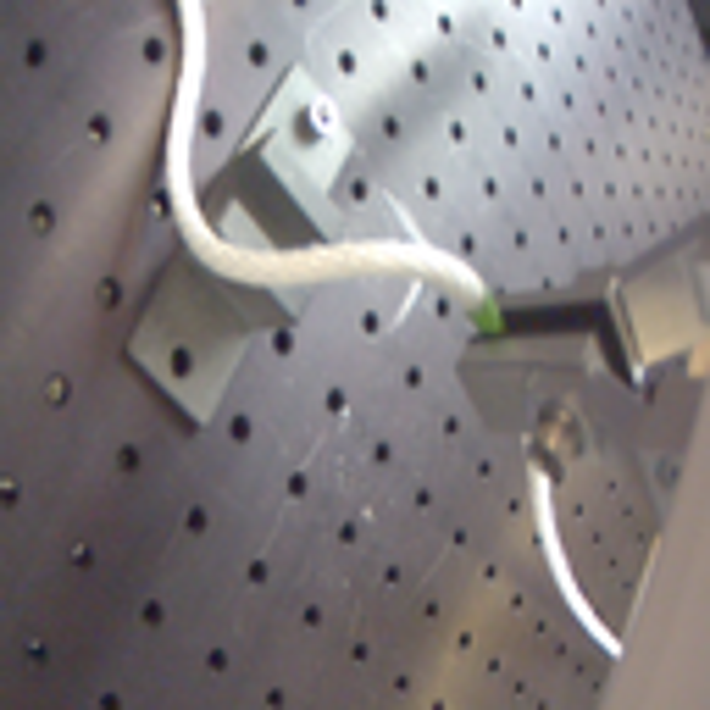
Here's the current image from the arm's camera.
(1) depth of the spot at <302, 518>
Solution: About 7.4 inches from the camera.
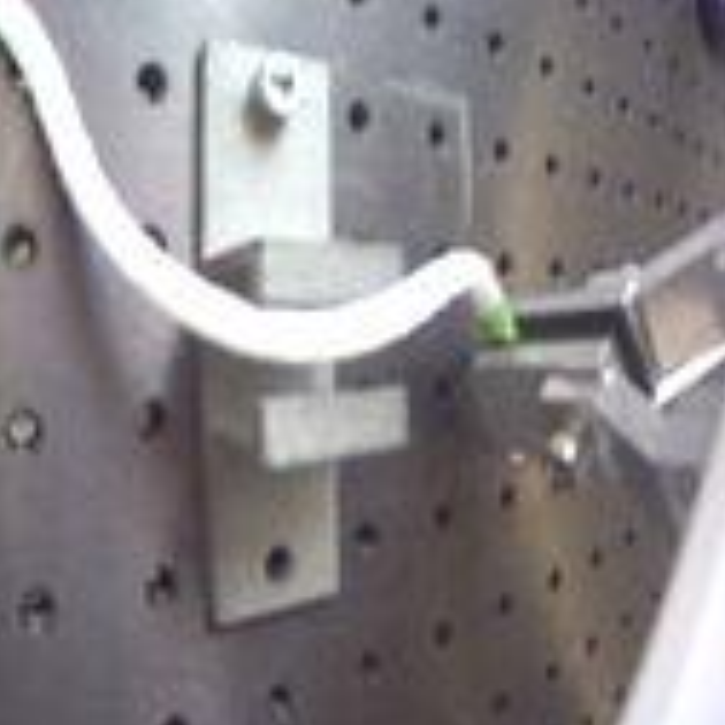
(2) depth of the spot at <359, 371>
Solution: About 5.5 inches from the camera.
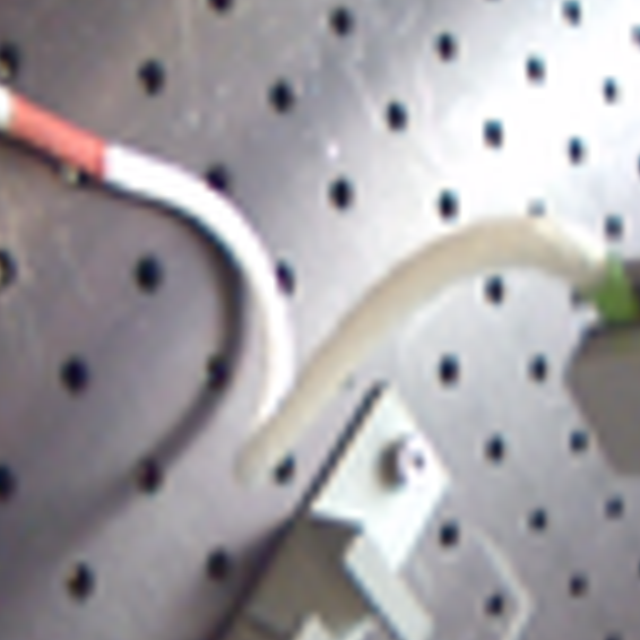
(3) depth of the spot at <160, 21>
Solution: About 8.2 inches from the camera.
